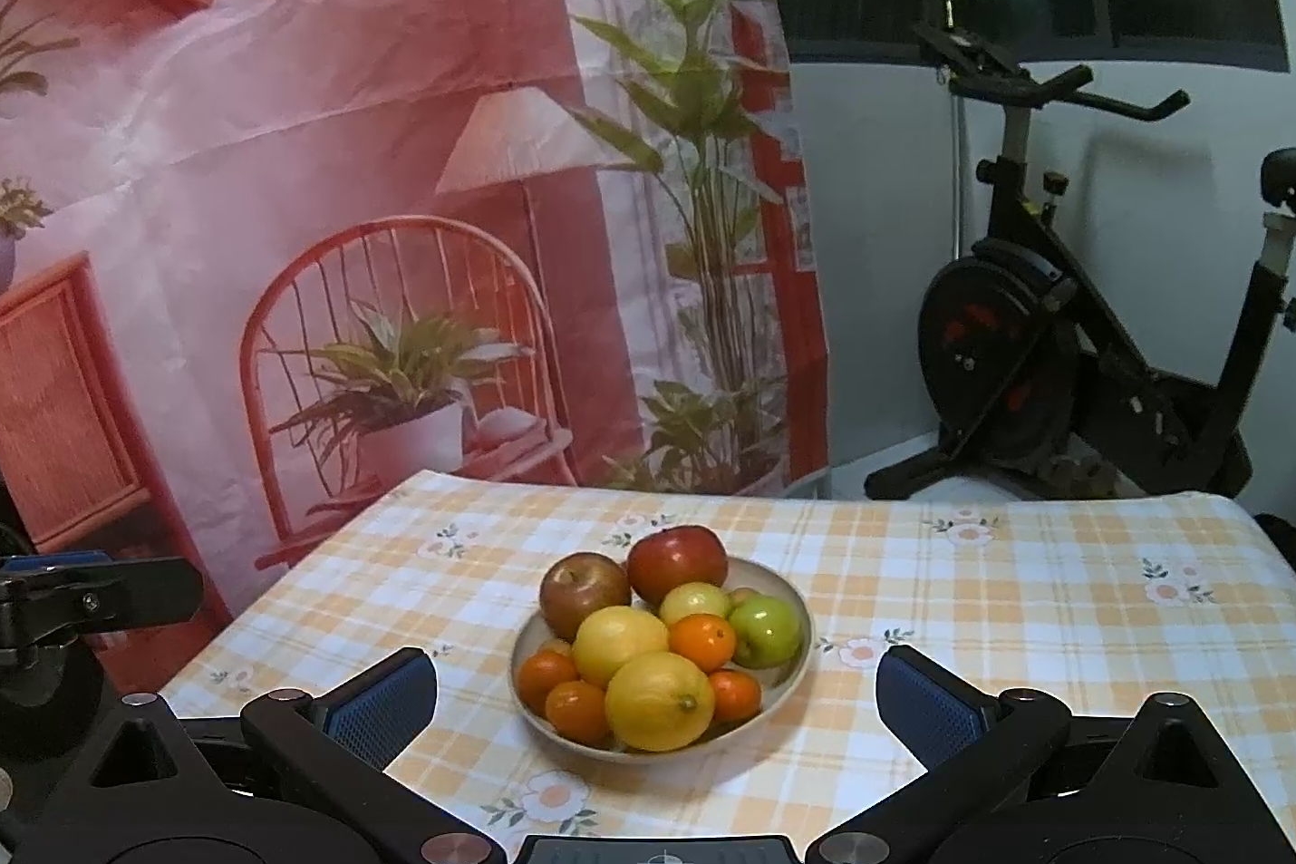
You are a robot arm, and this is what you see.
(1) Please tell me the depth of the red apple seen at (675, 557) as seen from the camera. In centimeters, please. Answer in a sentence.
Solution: It's roughly 45.0 cm from the lens.
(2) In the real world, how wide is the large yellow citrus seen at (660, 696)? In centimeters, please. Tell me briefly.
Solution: 5.6 cm wide.
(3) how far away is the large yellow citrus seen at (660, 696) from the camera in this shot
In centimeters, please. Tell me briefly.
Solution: Approximately 32.9 cm.
